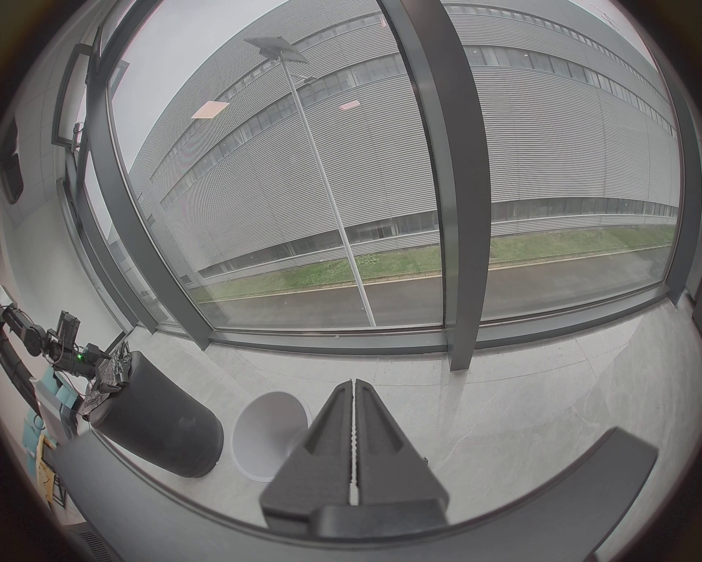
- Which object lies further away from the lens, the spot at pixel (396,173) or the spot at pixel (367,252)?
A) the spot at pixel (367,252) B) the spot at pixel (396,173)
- A
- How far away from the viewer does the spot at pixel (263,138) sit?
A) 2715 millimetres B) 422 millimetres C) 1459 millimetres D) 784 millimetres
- B
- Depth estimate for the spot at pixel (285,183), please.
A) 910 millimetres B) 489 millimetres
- B
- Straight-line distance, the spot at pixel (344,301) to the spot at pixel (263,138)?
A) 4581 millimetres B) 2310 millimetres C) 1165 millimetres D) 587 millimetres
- D
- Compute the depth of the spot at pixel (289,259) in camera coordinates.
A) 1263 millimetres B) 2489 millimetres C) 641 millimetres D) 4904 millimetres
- C
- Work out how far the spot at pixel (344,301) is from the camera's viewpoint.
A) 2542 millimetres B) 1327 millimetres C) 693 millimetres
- C
